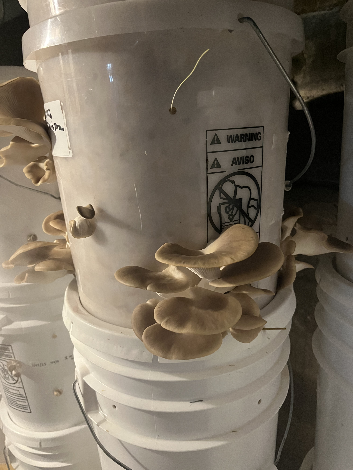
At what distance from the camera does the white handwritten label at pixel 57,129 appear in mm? 507 millimetres
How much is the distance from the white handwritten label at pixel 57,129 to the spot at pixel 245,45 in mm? 247 millimetres
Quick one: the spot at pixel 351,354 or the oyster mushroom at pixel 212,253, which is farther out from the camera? the spot at pixel 351,354
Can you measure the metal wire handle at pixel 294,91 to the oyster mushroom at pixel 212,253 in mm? 203 millimetres
